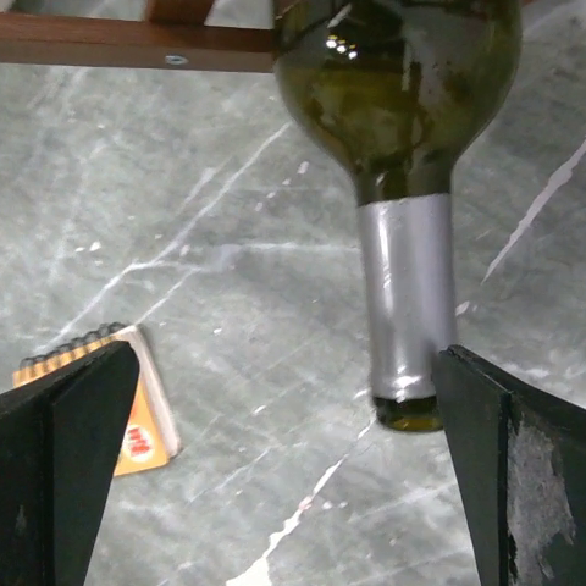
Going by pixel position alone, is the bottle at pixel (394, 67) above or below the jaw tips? above
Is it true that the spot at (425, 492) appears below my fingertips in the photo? yes
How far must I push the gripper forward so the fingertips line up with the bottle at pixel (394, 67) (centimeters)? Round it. 6cm
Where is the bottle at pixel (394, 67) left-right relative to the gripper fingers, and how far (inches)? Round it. 1in right
